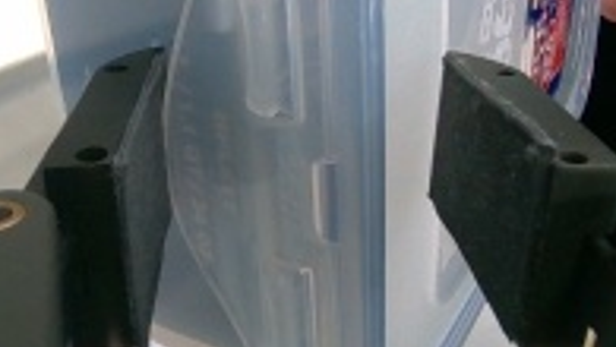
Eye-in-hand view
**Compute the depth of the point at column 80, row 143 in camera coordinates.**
approx. 8.2 centimeters

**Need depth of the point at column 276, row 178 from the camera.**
approx. 11.7 centimeters

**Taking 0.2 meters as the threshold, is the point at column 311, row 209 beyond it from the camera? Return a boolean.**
false

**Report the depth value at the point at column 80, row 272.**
approx. 8.2 centimeters

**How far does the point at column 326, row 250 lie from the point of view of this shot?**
approx. 11.8 centimeters

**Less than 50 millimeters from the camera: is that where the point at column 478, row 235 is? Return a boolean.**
false

